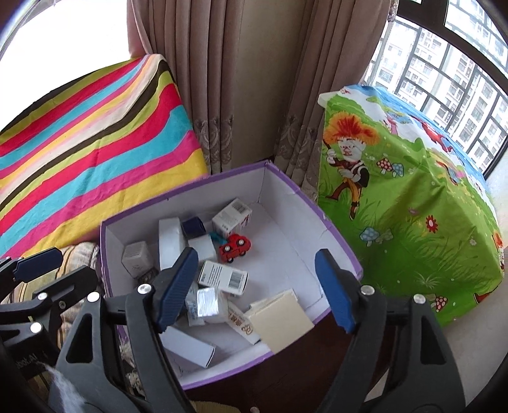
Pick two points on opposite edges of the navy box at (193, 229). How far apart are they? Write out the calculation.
Actual size ≈ 3.5 cm
Edge pixels: (189, 218), (197, 237)
Size in pixels = √((197 − 189)² + (237 − 218)²) = 21 px
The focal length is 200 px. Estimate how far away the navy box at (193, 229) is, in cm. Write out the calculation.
Depth = focal length × actual size ÷ size in pixels = 200 × 3.5 ÷ 21 = 33.3 cm
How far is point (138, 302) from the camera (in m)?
0.061
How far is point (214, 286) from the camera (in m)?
0.258
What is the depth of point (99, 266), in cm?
19.2
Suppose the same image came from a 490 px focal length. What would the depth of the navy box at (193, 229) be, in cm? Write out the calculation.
Depth = focal length × actual size ÷ size in pixels = 490 × 3.5 ÷ 21 = 81.7 cm
